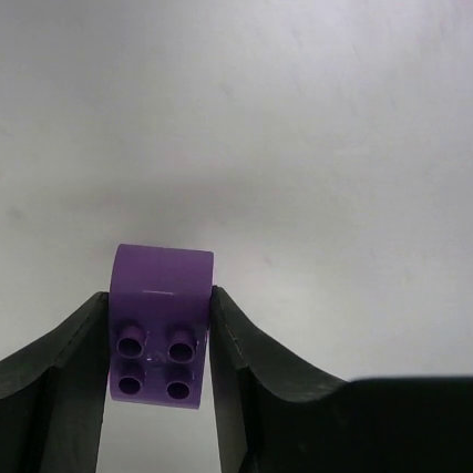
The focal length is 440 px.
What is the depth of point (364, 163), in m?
0.206
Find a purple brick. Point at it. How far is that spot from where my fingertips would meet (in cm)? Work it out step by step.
Where the fingertips would meet: pixel (160, 299), depth ~ 14.9 cm
Purple brick: pixel (160, 286), depth ~ 13.0 cm
Forward = object depth - fingertip depth = 13.0 - 14.9 = -1.9 cm
Right of the fingertips ~ 0.0 cm
Down from the fingertips ~ -0.6 cm
Distance = sqrt(forward**2 + right**2 + down**2) = sqrt((-1.9)**2 + 0.0**2 + (-0.6)**2) = 2.0 cm
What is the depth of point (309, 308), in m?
0.231
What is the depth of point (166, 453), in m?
0.269
